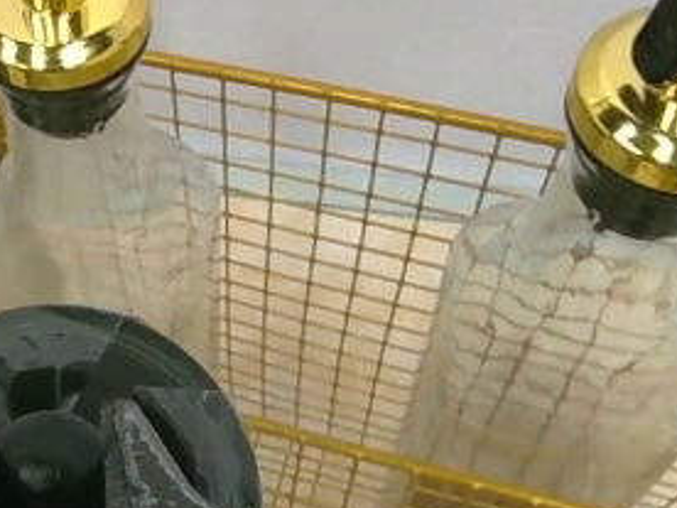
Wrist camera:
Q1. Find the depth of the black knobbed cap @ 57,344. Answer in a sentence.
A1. The black knobbed cap @ 57,344 is at a depth of 6.0 in.

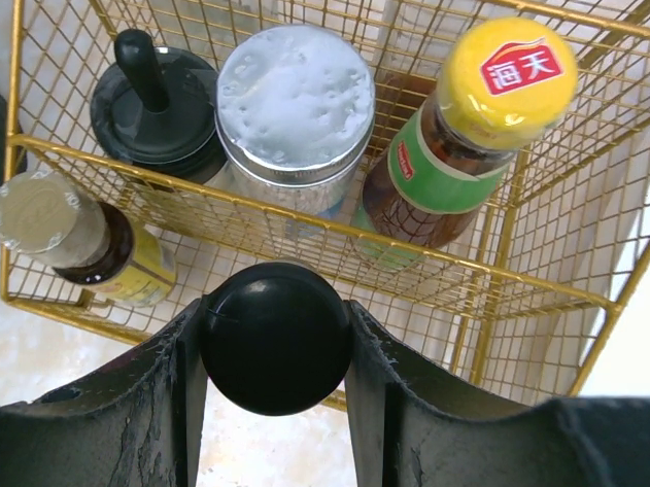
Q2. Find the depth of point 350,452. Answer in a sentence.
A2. Point 350,452 is at a depth of 12.1 in.

